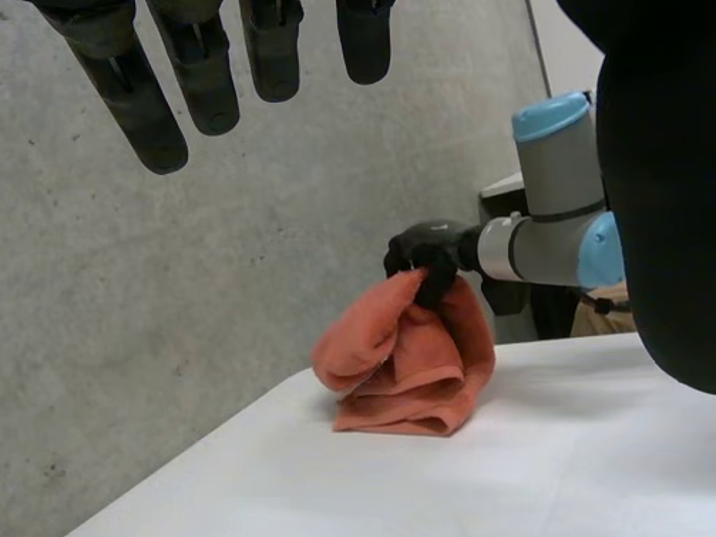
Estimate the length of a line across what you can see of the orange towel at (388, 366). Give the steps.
Physical span ≈ 20.4 cm
Endpoints: (328, 387), (489, 331)
Span in pixels = √((489 − 328)² + (387 − 331)²) = 170 px
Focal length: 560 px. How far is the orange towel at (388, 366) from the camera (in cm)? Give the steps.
Depth = focal length × physical span ÷ span in pixels = 560 × 20.4 ÷ 170 = 67.2 cm
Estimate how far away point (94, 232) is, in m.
0.723
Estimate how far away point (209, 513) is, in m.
0.585
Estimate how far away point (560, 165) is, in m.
0.490
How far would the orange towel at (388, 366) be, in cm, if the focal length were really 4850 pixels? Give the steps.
Depth = focal length × physical span ÷ span in pixels = 4850 × 20.4 ÷ 170 = 582.0 cm
